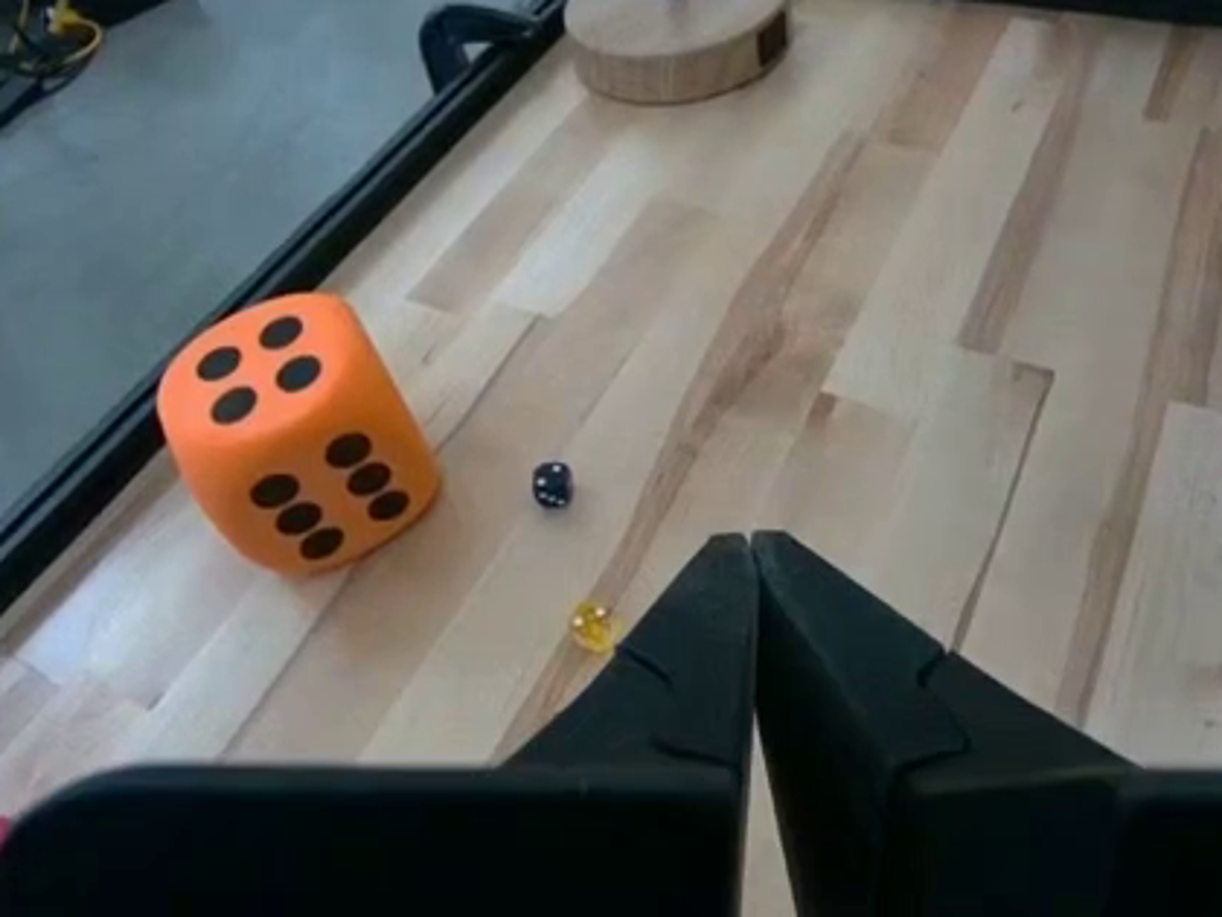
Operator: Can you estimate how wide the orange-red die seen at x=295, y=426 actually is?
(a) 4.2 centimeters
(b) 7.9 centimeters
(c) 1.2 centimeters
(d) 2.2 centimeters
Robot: b
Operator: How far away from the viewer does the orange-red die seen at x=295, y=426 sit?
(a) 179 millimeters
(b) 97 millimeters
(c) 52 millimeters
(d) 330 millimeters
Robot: d
